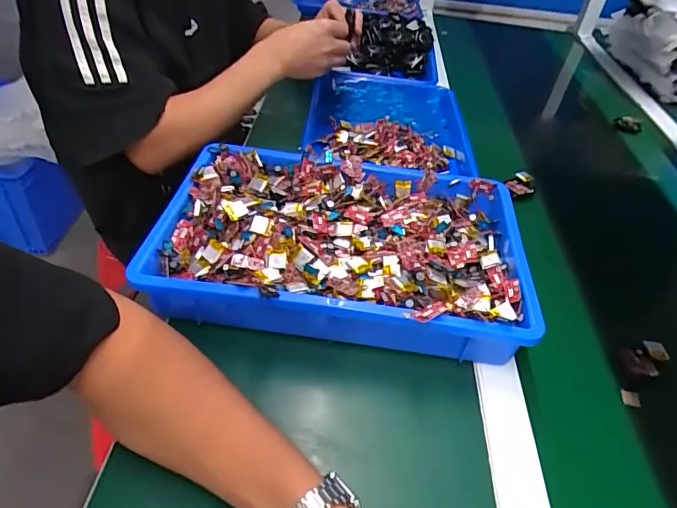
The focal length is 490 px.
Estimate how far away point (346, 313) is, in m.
0.492
